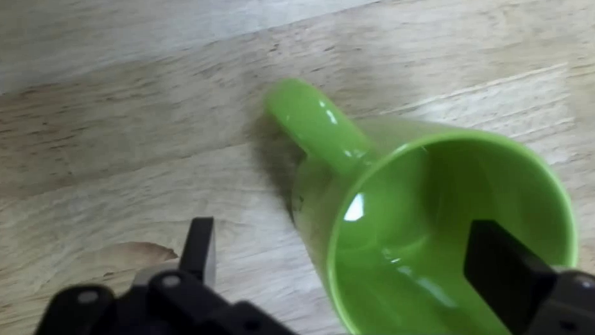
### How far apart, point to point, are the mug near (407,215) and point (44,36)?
20.1 cm.

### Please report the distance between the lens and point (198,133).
23.5 cm.

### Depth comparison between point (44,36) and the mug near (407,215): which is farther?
The mug near (407,215).

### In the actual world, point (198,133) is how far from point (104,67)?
5.5 cm.

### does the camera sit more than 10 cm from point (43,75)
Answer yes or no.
Yes.

